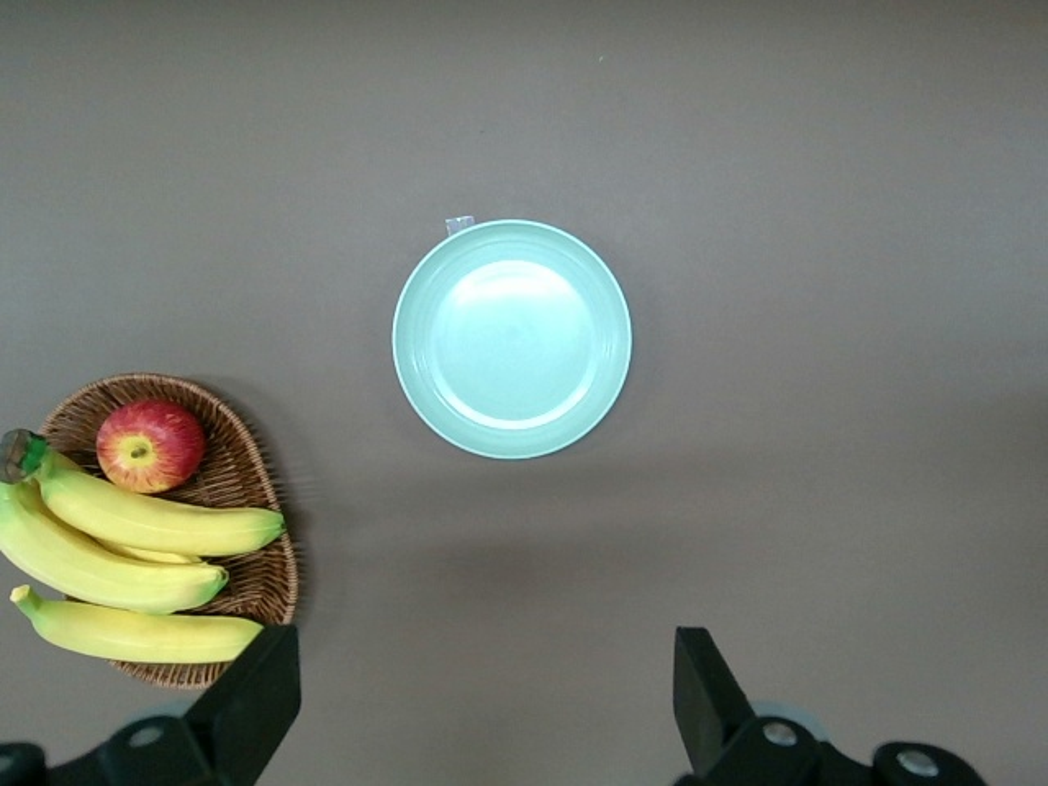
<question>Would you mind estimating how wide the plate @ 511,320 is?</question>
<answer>8 inches</answer>
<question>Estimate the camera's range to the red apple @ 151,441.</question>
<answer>20 inches</answer>
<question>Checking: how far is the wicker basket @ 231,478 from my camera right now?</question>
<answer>22 inches</answer>
